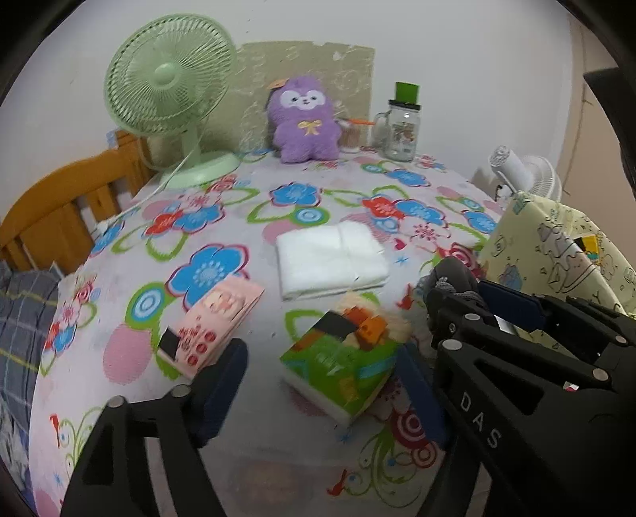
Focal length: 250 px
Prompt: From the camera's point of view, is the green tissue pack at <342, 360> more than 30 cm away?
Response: No.

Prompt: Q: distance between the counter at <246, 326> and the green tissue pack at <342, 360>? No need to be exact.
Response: 8 cm.

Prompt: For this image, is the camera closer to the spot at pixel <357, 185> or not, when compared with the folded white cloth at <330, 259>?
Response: No.

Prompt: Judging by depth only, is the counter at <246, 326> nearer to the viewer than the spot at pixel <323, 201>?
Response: Yes.

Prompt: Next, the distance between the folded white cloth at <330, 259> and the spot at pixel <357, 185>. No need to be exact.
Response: 22 cm.

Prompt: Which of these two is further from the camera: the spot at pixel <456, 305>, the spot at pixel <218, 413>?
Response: The spot at pixel <456, 305>.

